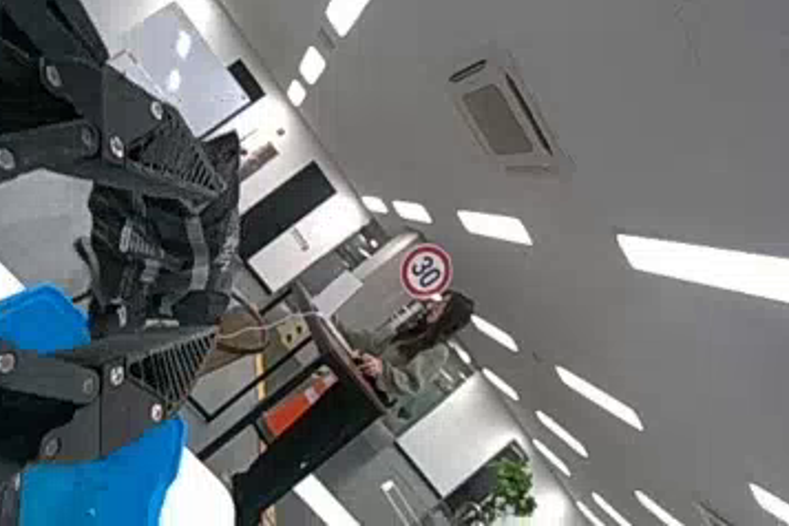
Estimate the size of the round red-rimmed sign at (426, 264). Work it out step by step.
Physical size ≈ 43.4 cm
Edge pixels: (426, 246), (426, 297)
Size in the image = 297 − 246 = 51 px
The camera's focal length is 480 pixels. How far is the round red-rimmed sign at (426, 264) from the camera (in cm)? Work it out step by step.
Depth = focal length × physical size / size in the image = 480 × 43.4 / 51 = 408.5 cm
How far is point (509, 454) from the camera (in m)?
8.501
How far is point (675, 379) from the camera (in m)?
3.659
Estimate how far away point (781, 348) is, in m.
2.551
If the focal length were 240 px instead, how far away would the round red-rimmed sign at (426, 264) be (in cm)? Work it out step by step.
Depth = focal length × physical size / size in the image = 240 × 43.4 / 51 = 204.2 cm
